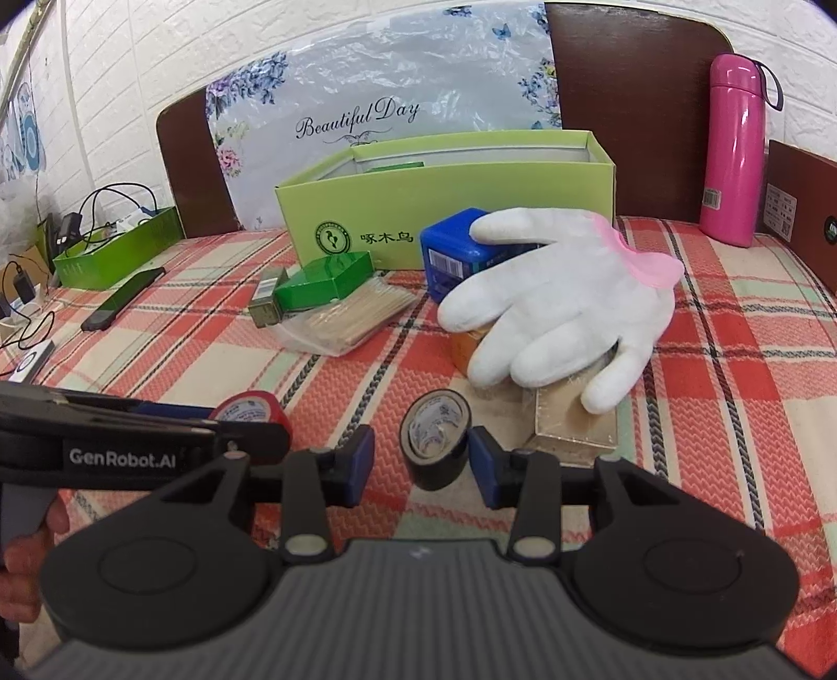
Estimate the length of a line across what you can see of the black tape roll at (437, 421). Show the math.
Real span ≈ 3.8 cm
Edge pixels: (435, 390), (435, 490)
Apparent span = 490 - 390 = 100 px
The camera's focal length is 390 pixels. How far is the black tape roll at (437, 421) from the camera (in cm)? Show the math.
Distance = focal length × real span / apparent span = 390 × 3.8 / 100 = 14.8 cm
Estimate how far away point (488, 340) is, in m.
0.185
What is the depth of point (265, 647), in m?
0.034
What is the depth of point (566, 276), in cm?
18.7
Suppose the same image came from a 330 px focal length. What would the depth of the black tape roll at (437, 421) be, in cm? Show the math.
Distance = focal length × real span / apparent span = 330 × 3.8 / 100 = 12.5 cm
